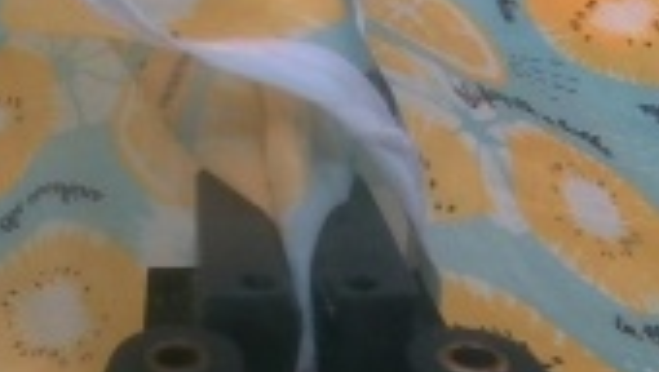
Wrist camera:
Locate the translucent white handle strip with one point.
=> (288, 75)
